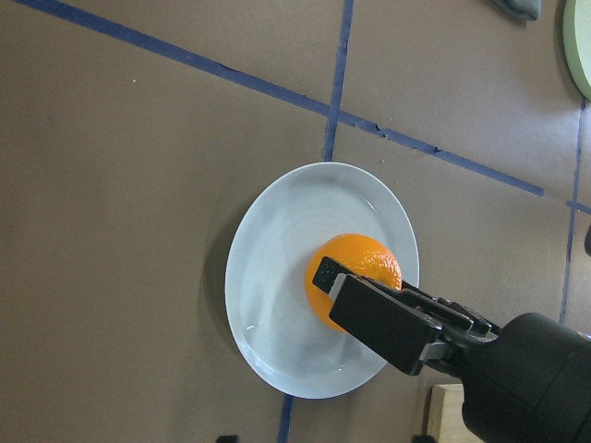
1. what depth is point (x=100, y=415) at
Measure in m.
0.277 metres
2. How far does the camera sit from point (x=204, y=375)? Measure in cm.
31.3 centimetres
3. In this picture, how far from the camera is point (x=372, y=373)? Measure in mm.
372 millimetres
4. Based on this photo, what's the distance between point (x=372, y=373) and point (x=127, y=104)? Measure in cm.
28.7 centimetres
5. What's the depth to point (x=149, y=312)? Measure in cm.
29.2 centimetres
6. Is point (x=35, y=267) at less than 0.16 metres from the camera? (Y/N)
N
